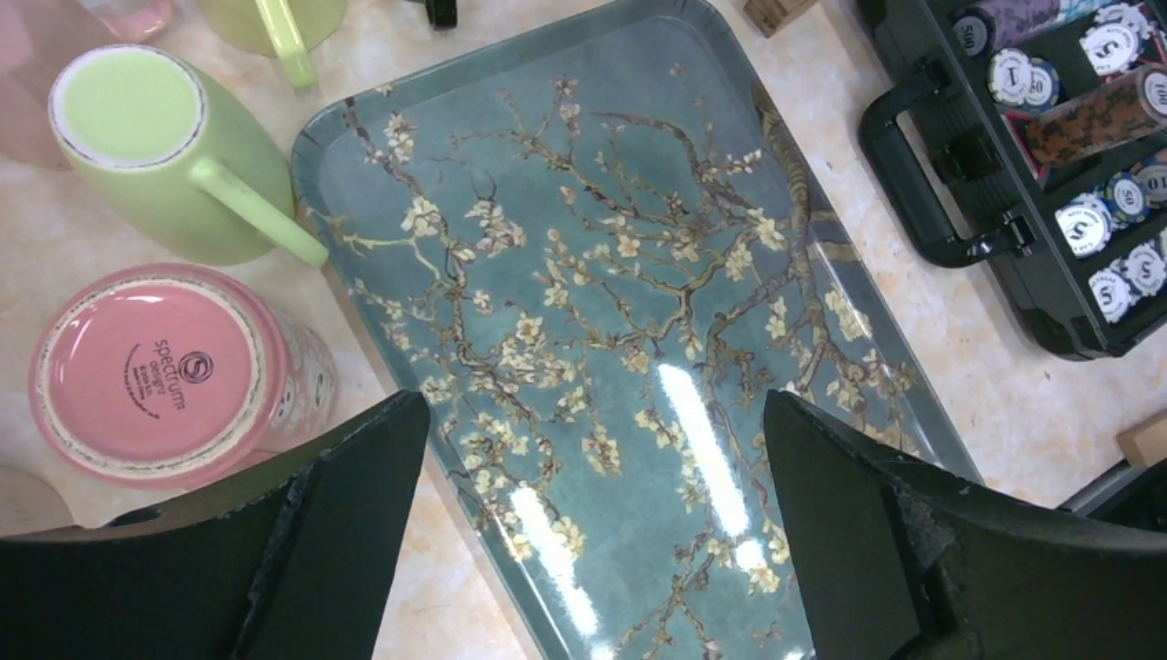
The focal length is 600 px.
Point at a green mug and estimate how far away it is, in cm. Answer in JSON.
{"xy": [176, 154], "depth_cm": 24.4}
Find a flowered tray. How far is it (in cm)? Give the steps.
Location: (564, 202)
Endpoints: (436, 452), (843, 233)
Size in pixels = sqrt((843 - 436)^2 + (452 - 233)^2) = 462 px
True size: about 30.6 cm
Distance from the camera = focal length * true size / size in pixels = 600 * 30.6 / 462 = 39.7 cm
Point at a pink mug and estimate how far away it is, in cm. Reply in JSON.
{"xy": [183, 378], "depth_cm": 22.1}
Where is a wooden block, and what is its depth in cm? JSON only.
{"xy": [1140, 453], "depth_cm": 44.7}
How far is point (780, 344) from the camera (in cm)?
39.9
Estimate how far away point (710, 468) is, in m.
0.374
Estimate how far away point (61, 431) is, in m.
0.207
